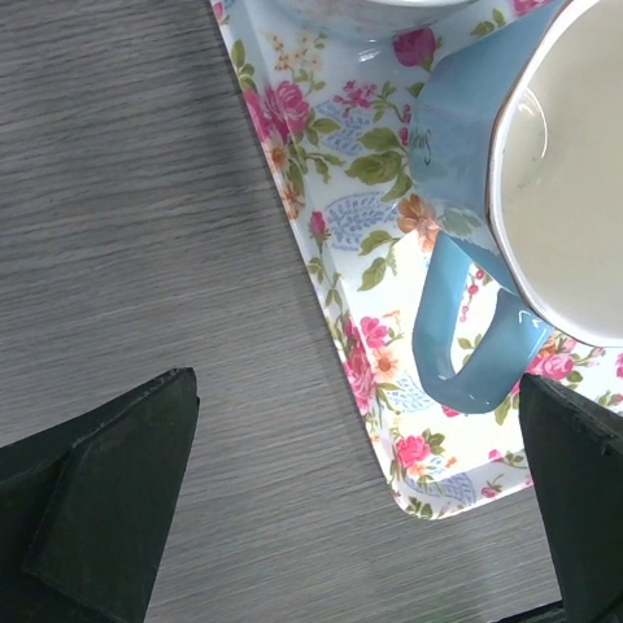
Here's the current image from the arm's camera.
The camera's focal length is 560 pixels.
Only counting the approach direction, the floral tray at (x=330, y=90) is forward of the fingertip plane by 0.115 metres.
